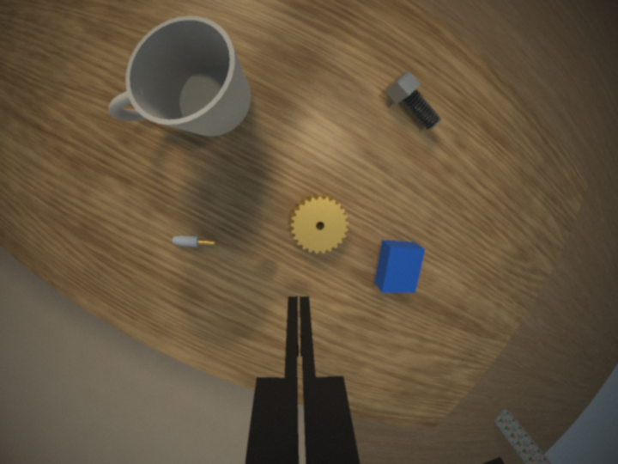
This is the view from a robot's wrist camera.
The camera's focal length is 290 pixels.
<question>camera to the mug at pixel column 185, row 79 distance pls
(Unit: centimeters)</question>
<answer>22.5cm</answer>
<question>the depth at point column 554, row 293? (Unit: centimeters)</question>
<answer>121.3cm</answer>
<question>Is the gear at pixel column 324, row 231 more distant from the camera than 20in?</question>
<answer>no</answer>
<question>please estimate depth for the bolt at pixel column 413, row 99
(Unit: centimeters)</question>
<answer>24.0cm</answer>
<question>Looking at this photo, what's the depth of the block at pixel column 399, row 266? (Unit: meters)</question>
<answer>0.277m</answer>
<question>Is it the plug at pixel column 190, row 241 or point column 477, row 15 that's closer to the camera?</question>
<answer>the plug at pixel column 190, row 241</answer>
